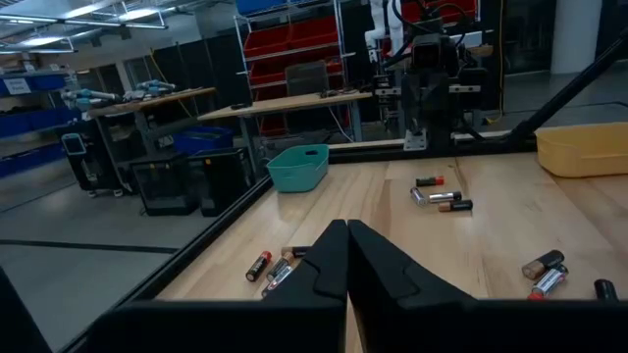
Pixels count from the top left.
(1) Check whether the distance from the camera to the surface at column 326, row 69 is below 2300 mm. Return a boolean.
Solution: False
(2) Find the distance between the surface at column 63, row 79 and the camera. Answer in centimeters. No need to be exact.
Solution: Somewhere near 474 cm.
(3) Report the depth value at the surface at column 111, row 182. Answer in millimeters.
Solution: Its depth is about 3660 mm.
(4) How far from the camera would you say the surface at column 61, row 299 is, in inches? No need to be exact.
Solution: It's 74 in away.
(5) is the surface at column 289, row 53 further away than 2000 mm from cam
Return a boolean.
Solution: True
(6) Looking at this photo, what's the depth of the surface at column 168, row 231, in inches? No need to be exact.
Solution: It's roughly 100 in from the lens.
